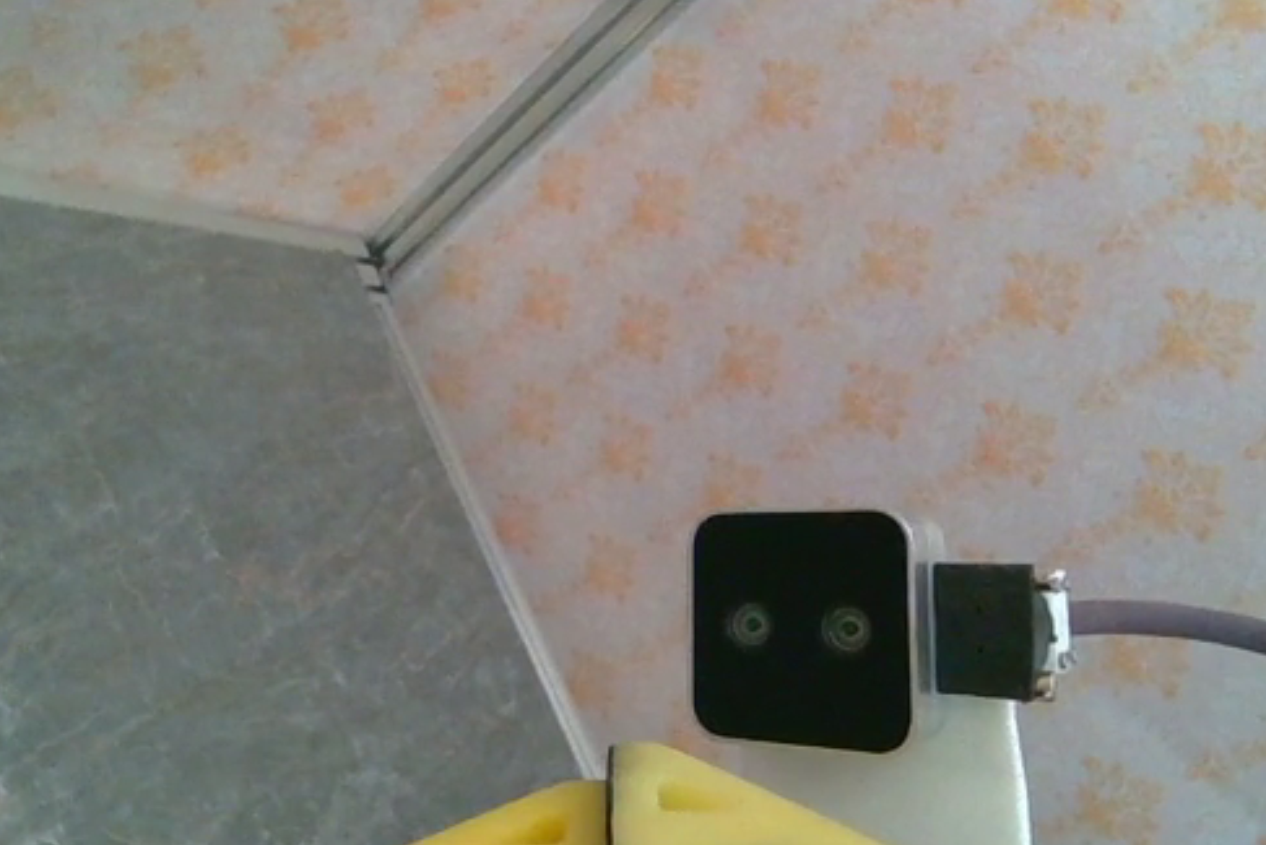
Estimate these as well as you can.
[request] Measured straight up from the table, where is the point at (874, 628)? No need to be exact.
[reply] about 16 inches
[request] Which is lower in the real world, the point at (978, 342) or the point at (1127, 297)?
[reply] the point at (978, 342)
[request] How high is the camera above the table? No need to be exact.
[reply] about 18 inches
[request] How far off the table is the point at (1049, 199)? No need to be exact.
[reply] about 17 inches
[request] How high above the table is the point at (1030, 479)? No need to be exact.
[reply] about 13 inches
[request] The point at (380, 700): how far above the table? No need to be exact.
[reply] about 0 inches
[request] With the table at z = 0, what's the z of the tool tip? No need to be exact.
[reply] about 16 inches
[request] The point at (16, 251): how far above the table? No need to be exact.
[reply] about 0 inches
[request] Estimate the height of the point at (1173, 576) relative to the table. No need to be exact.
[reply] about 15 inches
